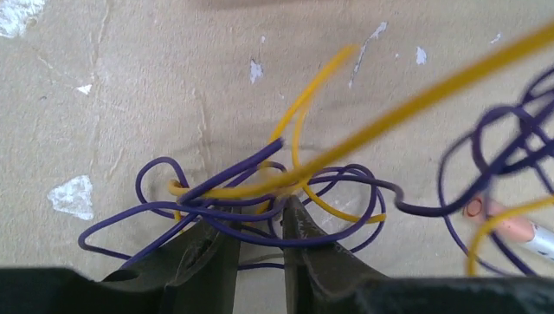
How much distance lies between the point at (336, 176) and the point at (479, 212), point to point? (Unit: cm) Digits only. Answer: 7.3
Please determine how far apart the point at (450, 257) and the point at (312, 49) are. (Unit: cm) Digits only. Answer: 11.7
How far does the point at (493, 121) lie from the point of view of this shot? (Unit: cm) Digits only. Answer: 16.8
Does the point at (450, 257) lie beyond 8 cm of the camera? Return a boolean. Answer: true
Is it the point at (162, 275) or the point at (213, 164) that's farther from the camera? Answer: point at (213, 164)
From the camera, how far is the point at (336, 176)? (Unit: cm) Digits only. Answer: 15.9
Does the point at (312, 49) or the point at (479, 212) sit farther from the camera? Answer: point at (479, 212)
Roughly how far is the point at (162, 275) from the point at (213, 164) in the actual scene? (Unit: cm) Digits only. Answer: 8.0
